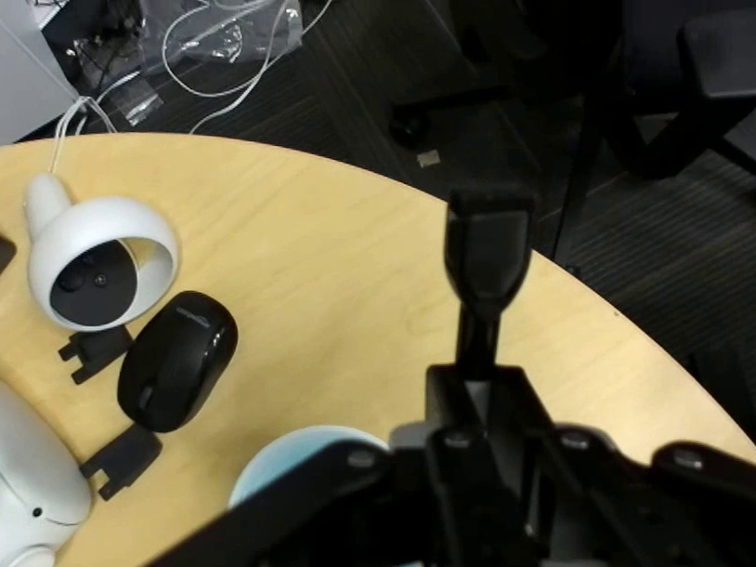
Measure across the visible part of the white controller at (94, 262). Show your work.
Actual size ~ 9.4 cm
Edges: (31, 243), (171, 285)
Size in the image = sqrt((171 - 31)**2 + (285 - 243)**2) = 146 px
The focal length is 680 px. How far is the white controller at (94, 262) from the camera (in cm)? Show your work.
Distance = focal length * actual size / size in the image = 680 * 9.4 / 146 = 43.8 cm
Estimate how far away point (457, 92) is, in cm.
125.4
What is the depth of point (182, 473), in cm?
44.6
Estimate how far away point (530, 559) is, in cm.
8.9
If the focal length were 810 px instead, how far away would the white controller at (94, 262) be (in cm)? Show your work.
Distance = focal length * actual size / size in the image = 810 * 9.4 / 146 = 52.2 cm
